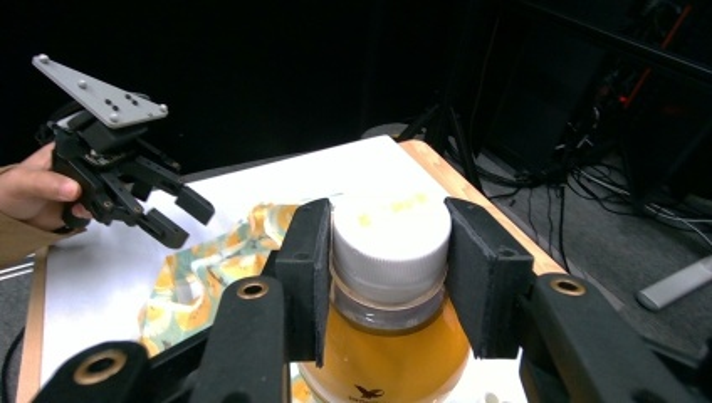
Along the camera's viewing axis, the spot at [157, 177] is 0.4 m out.
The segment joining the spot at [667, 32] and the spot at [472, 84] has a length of 0.7 m.
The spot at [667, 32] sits 1.3 m from the camera.
